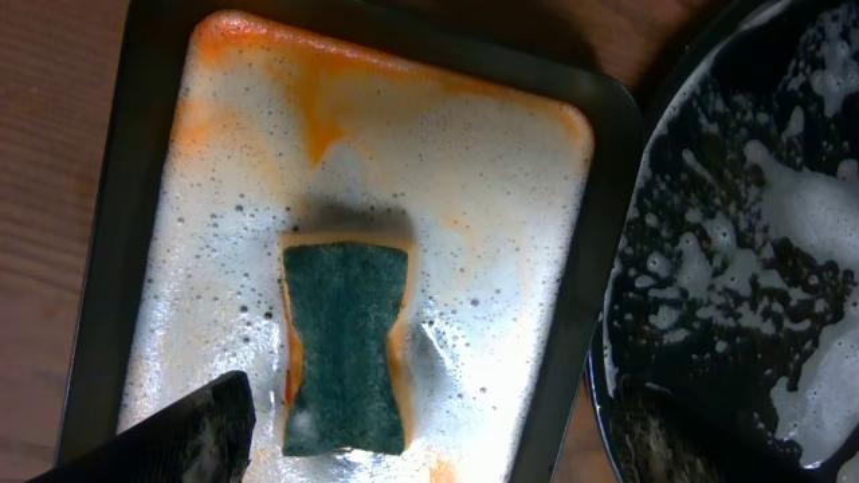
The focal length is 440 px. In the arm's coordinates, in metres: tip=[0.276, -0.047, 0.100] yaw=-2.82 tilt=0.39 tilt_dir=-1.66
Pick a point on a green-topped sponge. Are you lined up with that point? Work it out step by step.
Green-topped sponge: pixel (345, 345)
Going straight down, the gripper lands at: (398, 308)
Gap right in the picture ≈ -0.021 m
Gap up in the picture ≈ -0.014 m
Picture right, in the arm's axes = (cos(yaw), sin(yaw)) = (cos(-2.82), sin(-2.82)) = (-0.949, -0.316)
Picture up, in the arm's axes = (-sin(yaw), cos(yaw)) = (0.316, -0.949)
Move = gap right · picture right + gap up · picture up = -0.021 · (-0.949, -0.316) + (-0.014) · (0.316, -0.949) = (0.016, 0.020) m
Target = tip + move = (0.276, -0.047) + (0.016, 0.020) = (0.292, -0.027) m
Distance to move = √(0.016² + 0.020²) = 0.026 m
Lined up (within 0.02 m)? 0.026 ≥ 0.02, so no
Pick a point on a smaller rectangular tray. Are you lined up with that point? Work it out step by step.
Smaller rectangular tray: pixel (114, 269)
Going straight down, the gripper lands at: (398, 308)
Gap right in the picture ≈ -0.112 m
Gap up in the picture ≈ 0.014 m
Picture right, in the arm's axes = (cos(yaw), sin(yaw)) = (cos(-2.82), sin(-2.82)) = (-0.949, -0.316)
Picture up, in the arm's axes = (-sin(yaw), cos(yaw)) = (0.316, -0.949)
Move = gap right · picture right + gap up · picture up = -0.112 · (-0.949, -0.316) + 0.014 · (0.316, -0.949) = (0.111, 0.022) m
Target = tip + move = (0.276, -0.047) + (0.111, 0.022) = (0.387, -0.025) m
Distance to move = √(0.111² + 0.022²) = 0.113 m
Lined up (within 0.02 m)? 0.113 ≥ 0.02, so no
